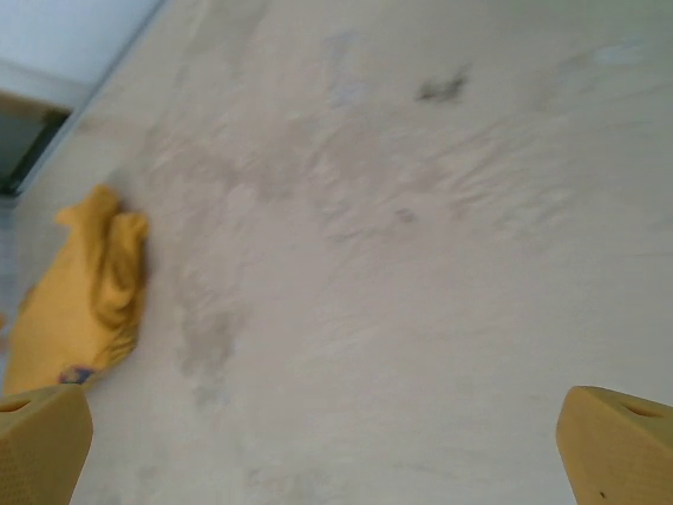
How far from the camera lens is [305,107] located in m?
0.332

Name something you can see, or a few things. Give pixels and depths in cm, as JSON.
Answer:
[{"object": "shirt", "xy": [80, 302], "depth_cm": 43.9}]

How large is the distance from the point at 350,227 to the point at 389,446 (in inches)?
5.24

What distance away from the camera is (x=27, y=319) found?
528mm

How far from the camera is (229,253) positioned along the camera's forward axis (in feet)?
1.246

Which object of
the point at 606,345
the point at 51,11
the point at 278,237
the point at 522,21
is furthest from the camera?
the point at 51,11

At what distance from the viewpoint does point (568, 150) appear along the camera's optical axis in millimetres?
217

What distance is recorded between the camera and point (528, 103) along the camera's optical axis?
23.0cm

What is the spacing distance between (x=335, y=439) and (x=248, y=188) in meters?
0.197

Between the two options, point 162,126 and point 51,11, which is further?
point 51,11

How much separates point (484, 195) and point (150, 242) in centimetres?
34.9

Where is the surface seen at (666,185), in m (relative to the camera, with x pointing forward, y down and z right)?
(0.193, -0.027, 0.135)

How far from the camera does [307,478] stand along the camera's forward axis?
310 millimetres

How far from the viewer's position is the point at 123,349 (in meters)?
0.463

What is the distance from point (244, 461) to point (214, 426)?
4.4 cm

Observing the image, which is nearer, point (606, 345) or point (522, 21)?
point (606, 345)

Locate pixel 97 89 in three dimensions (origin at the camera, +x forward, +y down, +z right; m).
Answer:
(0.591, -0.215, -0.315)

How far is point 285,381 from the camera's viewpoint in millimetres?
330
